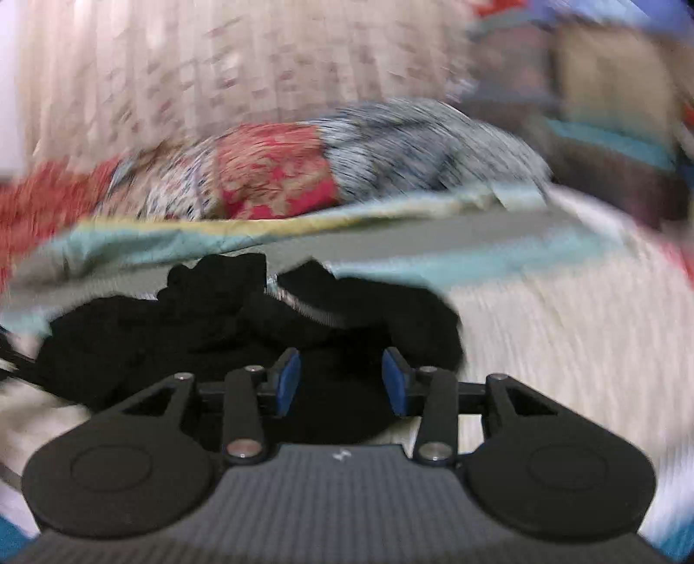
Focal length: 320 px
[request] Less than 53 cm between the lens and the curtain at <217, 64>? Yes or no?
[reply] no
